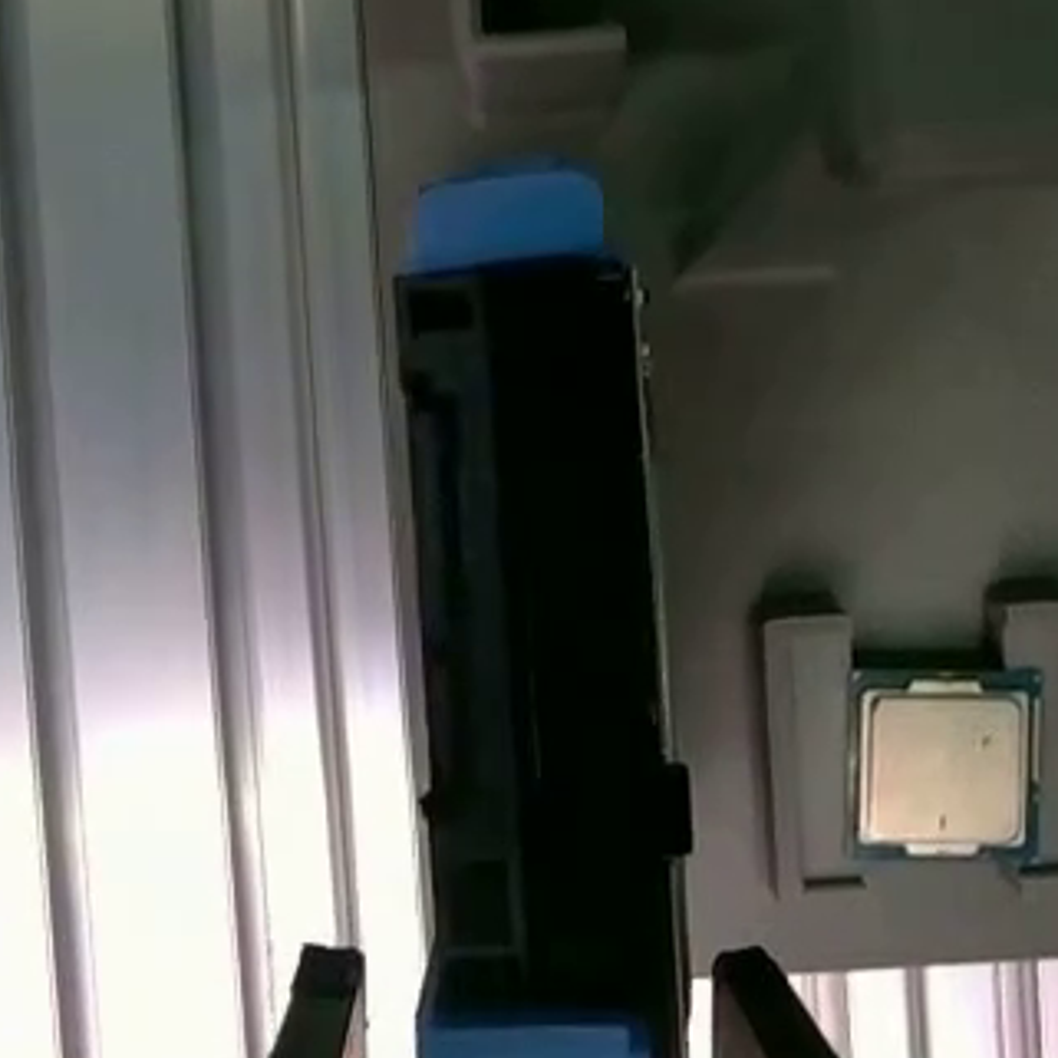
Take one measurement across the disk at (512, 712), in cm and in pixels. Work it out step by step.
True span ≈ 2.2 cm
Edge pixels: (420, 715), (660, 708)
Span in the image = √((660 − 420)² + (715 − 708)²) = 240 px
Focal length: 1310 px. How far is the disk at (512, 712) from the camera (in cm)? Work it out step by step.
Distance = focal length × true span ÷ span in the image = 1310 × 2.2 ÷ 240 = 12.0 cm
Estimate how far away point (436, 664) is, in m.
0.120
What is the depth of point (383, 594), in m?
0.276
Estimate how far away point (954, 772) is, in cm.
25.1
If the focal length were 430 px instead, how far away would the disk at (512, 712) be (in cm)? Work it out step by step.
Distance = focal length × true span ÷ span in the image = 430 × 2.2 ÷ 240 = 3.9 cm
